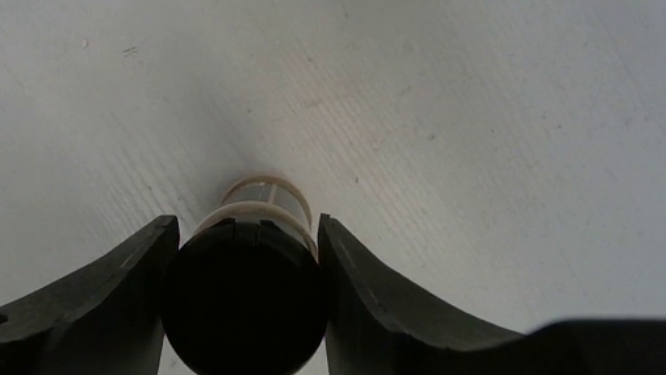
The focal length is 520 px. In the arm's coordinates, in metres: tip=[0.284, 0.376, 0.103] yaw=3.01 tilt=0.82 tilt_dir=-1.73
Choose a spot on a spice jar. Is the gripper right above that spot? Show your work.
Spice jar: at (242, 308)
Spot straight below the gripper: (246, 227)
Gap right in the image ~ 0.000 m
Gap up in the image ~ -0.017 m
Image right, in the arm's axes = (cos(yaw), sin(yaw)) = (cos(3.01), sin(3.01)) = (-0.991, 0.131)
Image up, in the arm's axes = (-sin(yaw), cos(yaw)) = (-0.131, -0.991)
Move = gap right * image right + gap up * image up = 0.000 * (-0.991, 0.131) + (-0.017) * (-0.131, -0.991) = (0.002, 0.017) m
New position = tip + move = (0.284, 0.376) + (0.002, 0.017) = (0.286, 0.393) m
Distance to move = sqrt(0.002**2 + 0.017**2) = 0.017 m
Lined up (within 0.02 m)? 0.017 < 0.02, so yes
